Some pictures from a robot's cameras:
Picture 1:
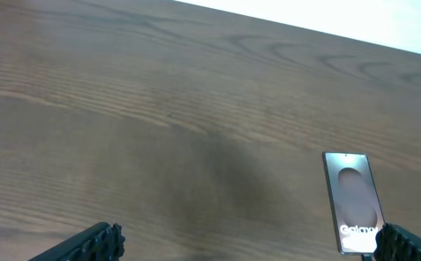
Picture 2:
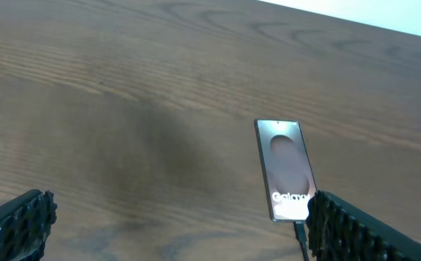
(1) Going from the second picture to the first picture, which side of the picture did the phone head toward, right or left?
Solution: Right
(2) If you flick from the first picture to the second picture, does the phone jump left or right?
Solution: Left
